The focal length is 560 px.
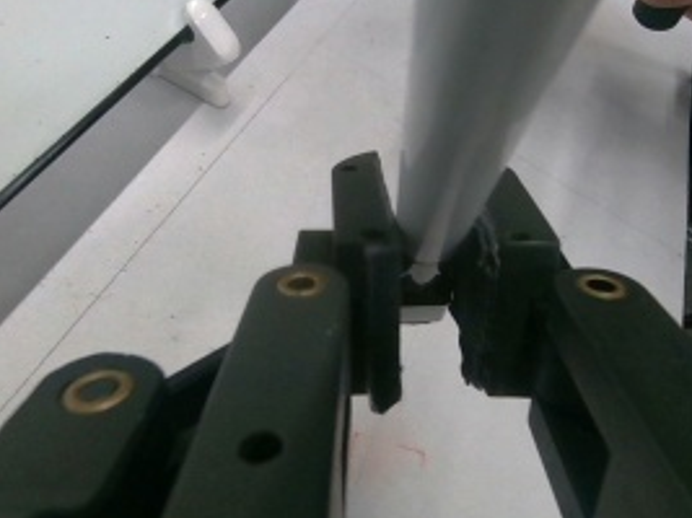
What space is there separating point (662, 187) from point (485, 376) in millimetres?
245

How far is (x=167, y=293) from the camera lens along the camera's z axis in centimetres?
17.7

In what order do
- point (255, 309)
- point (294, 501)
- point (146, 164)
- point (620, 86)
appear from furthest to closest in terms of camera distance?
point (620, 86) → point (146, 164) → point (255, 309) → point (294, 501)

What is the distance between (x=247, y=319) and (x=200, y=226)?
0.125 metres

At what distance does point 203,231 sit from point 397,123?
0.338 feet

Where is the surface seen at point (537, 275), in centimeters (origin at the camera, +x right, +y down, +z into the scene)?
(2.9, 0.3, 8.3)

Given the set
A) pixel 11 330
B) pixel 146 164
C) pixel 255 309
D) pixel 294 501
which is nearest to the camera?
pixel 294 501

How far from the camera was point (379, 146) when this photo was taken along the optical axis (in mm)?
237

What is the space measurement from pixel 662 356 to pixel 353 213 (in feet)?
0.167

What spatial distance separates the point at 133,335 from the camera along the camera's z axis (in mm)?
167

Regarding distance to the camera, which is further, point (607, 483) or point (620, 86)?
point (620, 86)

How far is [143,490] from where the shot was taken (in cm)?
5.9

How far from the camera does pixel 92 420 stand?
0.196 feet

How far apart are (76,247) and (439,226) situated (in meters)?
0.133

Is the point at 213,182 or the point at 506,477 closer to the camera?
the point at 506,477

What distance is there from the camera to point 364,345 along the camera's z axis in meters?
0.090

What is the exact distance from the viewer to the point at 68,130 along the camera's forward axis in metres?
0.159

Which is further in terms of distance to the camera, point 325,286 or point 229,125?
point 229,125

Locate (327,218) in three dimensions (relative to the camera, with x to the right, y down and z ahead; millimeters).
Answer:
(-6, -15, 209)

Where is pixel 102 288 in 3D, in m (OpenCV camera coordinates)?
(-0.072, 0.009, 0.171)

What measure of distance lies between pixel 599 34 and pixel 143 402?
1.232 feet

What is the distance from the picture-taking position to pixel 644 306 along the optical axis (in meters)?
0.073

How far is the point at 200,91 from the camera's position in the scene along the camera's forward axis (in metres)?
0.216
